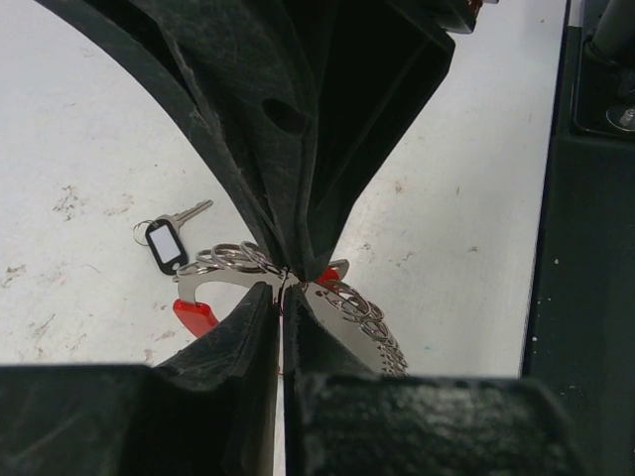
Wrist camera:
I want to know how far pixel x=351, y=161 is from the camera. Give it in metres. Approximately 0.114 m
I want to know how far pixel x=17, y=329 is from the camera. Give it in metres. Approximately 0.283 m
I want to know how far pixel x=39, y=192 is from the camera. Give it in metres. Approximately 0.350 m
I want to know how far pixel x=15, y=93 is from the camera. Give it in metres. Approximately 0.427 m
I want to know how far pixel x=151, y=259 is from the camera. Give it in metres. Approximately 0.307 m
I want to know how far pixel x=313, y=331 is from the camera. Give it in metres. Approximately 0.097 m
